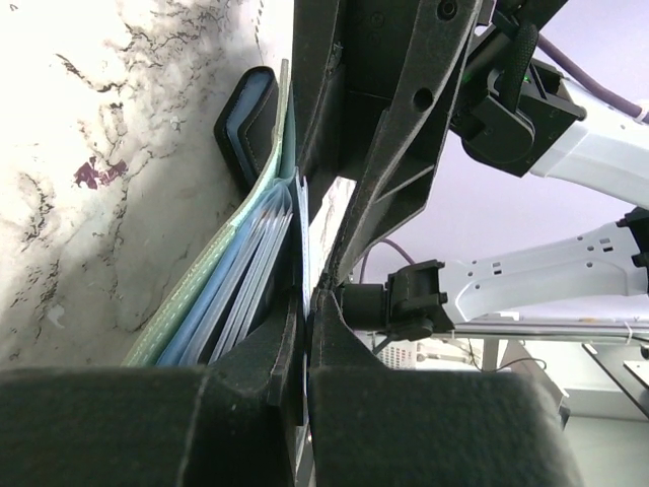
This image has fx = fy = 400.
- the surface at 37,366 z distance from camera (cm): 12
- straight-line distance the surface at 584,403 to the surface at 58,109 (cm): 360
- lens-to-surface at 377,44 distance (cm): 18
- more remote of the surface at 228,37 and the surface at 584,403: surface at 584,403
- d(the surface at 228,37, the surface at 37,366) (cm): 20
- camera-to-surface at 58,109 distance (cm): 12
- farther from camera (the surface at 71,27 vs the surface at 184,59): surface at 184,59
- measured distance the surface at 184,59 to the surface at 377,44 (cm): 9
